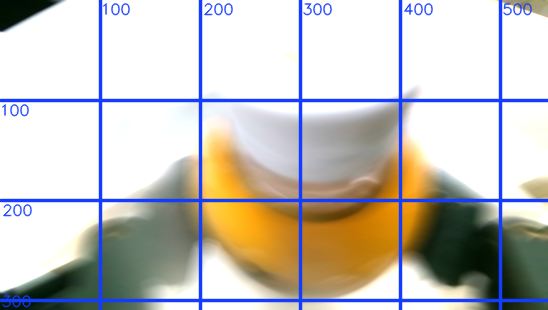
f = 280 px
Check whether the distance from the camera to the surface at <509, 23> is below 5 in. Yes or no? No
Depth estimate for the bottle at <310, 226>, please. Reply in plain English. The estimated depth of the bottle at <310, 226> from the camera is 2.4 in.
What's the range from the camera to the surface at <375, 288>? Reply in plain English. By my estimate, the surface at <375, 288> is 6.5 in from the camera.
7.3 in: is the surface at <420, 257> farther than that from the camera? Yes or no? No
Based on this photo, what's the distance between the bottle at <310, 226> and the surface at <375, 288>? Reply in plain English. As the crow flies, the bottle at <310, 226> to the surface at <375, 288> is 5.2 in.
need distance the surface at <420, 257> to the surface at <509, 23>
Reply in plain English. The 3D distance between the surface at <420, 257> and the surface at <509, 23> comes to 13.7 in.
